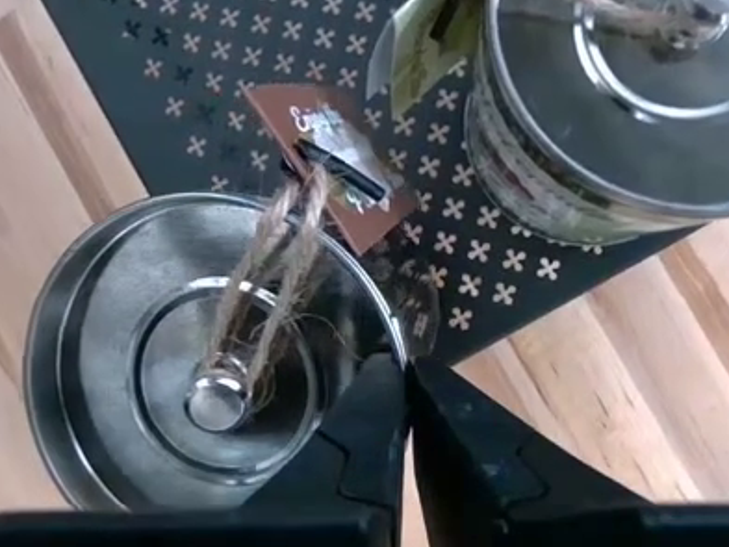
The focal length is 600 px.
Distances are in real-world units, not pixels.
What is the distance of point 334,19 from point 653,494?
0.284 meters

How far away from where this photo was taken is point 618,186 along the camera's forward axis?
0.102 m

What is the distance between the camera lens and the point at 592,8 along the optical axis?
0.330ft

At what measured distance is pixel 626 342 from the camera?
31.7 cm

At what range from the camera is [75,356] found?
13.3 centimetres

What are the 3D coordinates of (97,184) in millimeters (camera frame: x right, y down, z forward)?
(-160, -53, 356)

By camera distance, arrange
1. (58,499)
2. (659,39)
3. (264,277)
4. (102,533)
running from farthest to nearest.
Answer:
(58,499)
(264,277)
(659,39)
(102,533)

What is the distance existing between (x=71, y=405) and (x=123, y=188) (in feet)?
0.817

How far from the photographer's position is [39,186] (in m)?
0.361

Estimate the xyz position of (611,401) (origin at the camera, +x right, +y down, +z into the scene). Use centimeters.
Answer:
(13.1, 6.8, 31.8)

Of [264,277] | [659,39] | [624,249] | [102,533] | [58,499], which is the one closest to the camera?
[102,533]

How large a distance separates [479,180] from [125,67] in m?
0.130

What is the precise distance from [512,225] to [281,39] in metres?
0.099

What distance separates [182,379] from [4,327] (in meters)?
0.299

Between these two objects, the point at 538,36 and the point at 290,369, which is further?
the point at 290,369

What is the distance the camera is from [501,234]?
0.192m

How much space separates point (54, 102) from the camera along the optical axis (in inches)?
14.16

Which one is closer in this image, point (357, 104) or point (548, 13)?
point (548, 13)

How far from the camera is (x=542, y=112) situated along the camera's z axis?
0.104 meters

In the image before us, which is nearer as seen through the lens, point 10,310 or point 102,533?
point 102,533

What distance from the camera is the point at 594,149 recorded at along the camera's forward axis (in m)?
0.103

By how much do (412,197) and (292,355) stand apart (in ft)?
0.248

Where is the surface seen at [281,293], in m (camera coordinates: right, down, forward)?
(-0.017, 0.004, 0.120)
